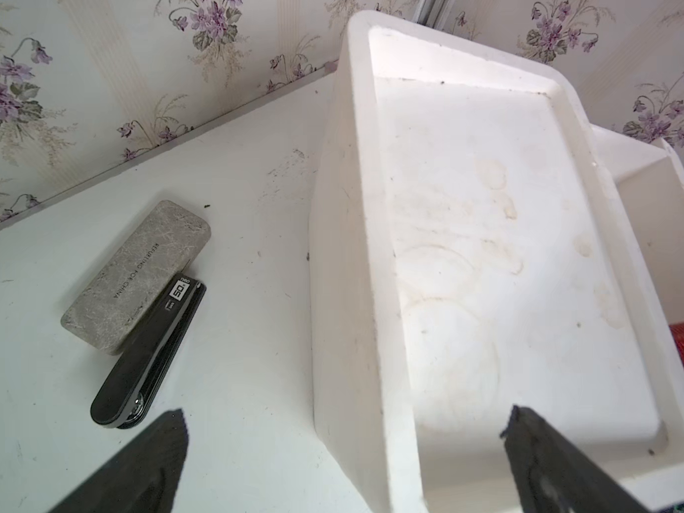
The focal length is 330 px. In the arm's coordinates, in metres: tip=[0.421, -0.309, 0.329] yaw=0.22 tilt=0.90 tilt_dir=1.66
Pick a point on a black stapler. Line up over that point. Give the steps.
Black stapler: pixel (148, 358)
Spot straight below the gripper: (301, 406)
Offset right in the picture ≈ -0.153 m
Offset up in the picture ≈ 0.040 m
Picture right, in the arm's axes = (cos(yaw), sin(yaw)) = (cos(0.22), sin(0.22)) = (0.976, 0.218)
Picture up, in the arm's axes = (-sin(yaw), cos(yaw)) = (-0.218, 0.976)
Move = offset right * picture right + offset up * picture up = -0.153 * (0.976, 0.218) + 0.040 * (-0.218, 0.976) = (-0.158, 0.006) m
New position = tip + move = (0.421, -0.309) + (-0.158, 0.006) = (0.263, -0.303) m
Length of the move = sqrt((-0.158)^2 + 0.006^2) = 0.158 m
Lined up before moving (within 0.02 m)? 0.158 >= 0.02, so no
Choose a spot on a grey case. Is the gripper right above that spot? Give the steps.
Grey case: pixel (135, 274)
Spot straight below the gripper: (301, 406)
Offset right in the picture ≈ -0.189 m
Offset up in the picture ≈ 0.122 m
Picture right, in the arm's axes = (cos(yaw), sin(yaw)) = (cos(0.22), sin(0.22)) = (0.976, 0.218)
Picture up, in the arm's axes = (-sin(yaw), cos(yaw)) = (-0.218, 0.976)
Move = offset right * picture right + offset up * picture up = -0.189 * (0.976, 0.218) + 0.122 * (-0.218, 0.976) = (-0.211, 0.078) m
New position = tip + move = (0.421, -0.309) + (-0.211, 0.078) = (0.210, -0.231) m
Length of the move = sqrt((-0.211)^2 + 0.078^2) = 0.225 m
Lined up (within 0.02 m)? 0.225 >= 0.02, so no
